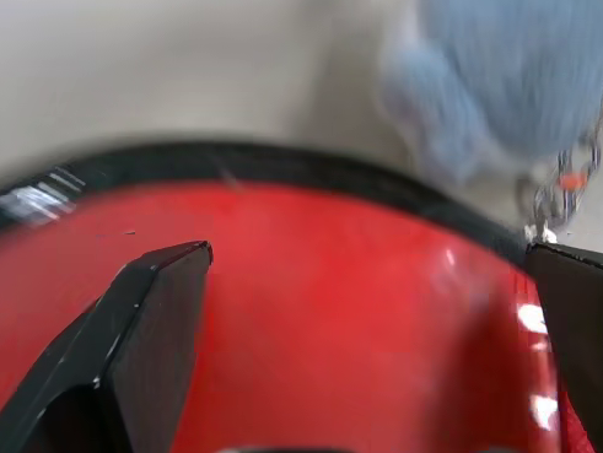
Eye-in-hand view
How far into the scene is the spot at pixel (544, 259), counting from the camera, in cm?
~9.7 cm.
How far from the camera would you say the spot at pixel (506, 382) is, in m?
~0.105 m.
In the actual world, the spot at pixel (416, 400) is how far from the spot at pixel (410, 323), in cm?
~1.7 cm.
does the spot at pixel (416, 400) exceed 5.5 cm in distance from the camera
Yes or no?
Yes.
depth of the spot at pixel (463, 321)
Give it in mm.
~113 mm.
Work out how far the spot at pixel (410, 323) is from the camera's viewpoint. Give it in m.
~0.114 m.
